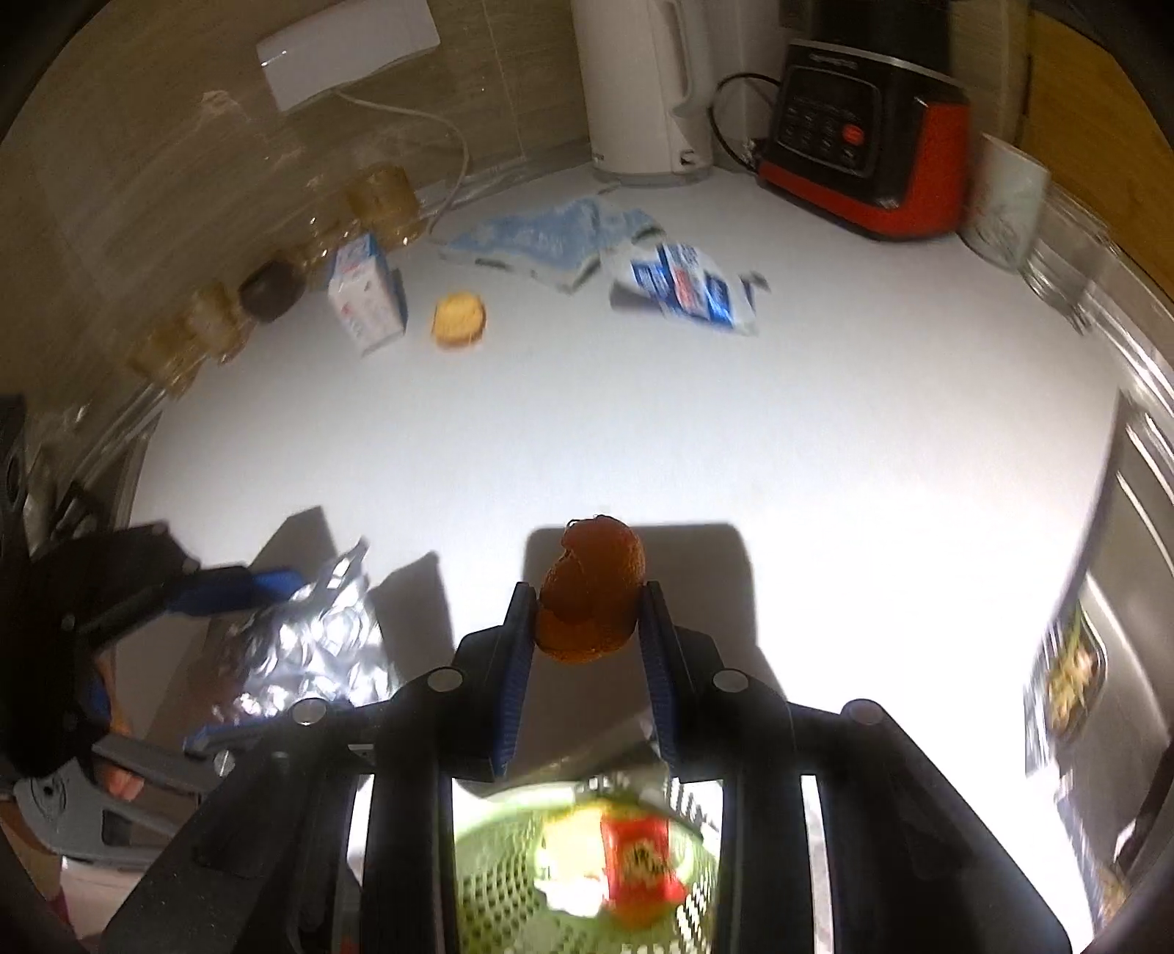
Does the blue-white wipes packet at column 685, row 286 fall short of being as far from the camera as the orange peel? No
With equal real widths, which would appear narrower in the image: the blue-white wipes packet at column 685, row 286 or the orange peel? The blue-white wipes packet
